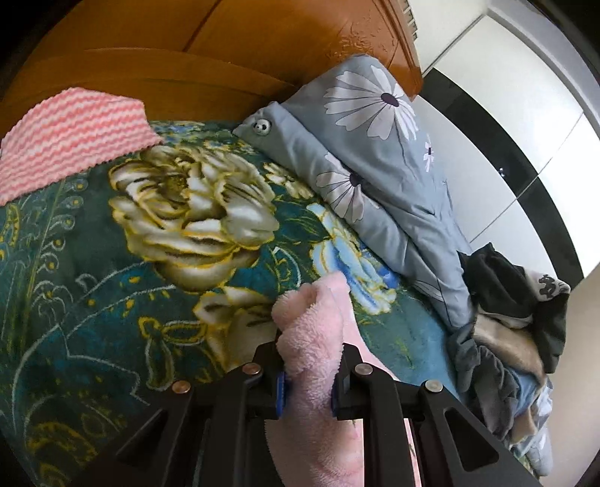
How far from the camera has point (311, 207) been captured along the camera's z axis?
0.34 meters

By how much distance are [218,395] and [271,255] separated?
18.4cm

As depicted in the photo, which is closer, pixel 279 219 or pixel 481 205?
pixel 279 219

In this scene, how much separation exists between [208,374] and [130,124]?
1.026ft

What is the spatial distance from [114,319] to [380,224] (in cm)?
36.5

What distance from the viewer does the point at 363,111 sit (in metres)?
0.33

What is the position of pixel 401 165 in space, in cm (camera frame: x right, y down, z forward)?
(16.8, -16.8, 34.4)

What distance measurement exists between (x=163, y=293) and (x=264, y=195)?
0.625ft

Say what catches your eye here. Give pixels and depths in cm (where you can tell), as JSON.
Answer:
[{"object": "green flowered blanket", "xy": [113, 281], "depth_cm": 12.3}, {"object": "wooden headboard", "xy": [150, 45]}, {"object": "pink-and-white zigzag cloth", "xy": [75, 131]}, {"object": "pink fleece garment", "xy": [315, 337], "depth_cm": 8.7}]

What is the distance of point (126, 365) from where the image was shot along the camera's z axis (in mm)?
102

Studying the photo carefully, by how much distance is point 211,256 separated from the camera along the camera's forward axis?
0.19m

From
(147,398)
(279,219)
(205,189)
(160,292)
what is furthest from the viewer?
(279,219)

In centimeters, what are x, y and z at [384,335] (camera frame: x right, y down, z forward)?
(10.1, 9.1, 26.8)

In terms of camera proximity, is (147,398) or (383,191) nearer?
(147,398)

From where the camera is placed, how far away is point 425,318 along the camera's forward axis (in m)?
0.35

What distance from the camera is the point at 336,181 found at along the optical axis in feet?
1.14

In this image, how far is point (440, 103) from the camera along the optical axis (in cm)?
111.0

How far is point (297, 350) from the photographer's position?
85mm
